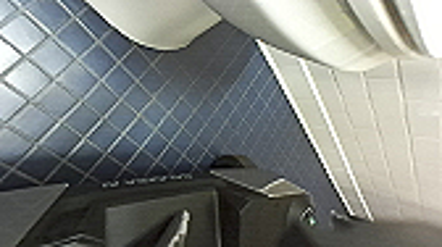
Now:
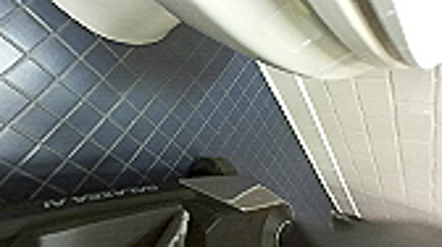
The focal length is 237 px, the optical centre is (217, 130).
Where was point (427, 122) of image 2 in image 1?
[437, 119]
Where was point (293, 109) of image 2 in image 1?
[306, 112]
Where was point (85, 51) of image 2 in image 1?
[123, 56]
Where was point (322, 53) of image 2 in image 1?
[350, 46]
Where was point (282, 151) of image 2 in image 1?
[295, 152]
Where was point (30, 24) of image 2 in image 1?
[79, 34]
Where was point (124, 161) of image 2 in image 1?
[154, 157]
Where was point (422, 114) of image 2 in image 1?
[432, 111]
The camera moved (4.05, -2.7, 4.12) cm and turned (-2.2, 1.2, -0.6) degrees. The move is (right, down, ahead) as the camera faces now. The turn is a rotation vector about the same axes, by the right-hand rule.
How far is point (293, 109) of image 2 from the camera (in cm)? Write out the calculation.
Same point in image 1: (306, 112)
Lens distortion: small
Without the rotation = (306, 112) rotated by (2.2, -1.2, 0.6) degrees = (301, 104)
Shift in x = 301 − 293 = 8 px, too small to triangulate
Estimated depth ≈ 86.2 cm
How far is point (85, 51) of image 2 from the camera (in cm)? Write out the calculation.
Same point in image 1: (123, 56)
Lens distortion: small
Without the rotation = (123, 56) rotated by (2.2, -1.2, 0.6) degrees = (117, 44)
Shift in x = 117 − 85 = 32 px
Pixels from centre = 117 − 217 = -100 px
Depth = (focal length × move right − pixels from centre × move ahead) / shift = (237 × 4.05 − (-100) × 4.12) / 32 = (959.85 − (-412)) / 32 = 1371.85 / 32 = 42.9 cm
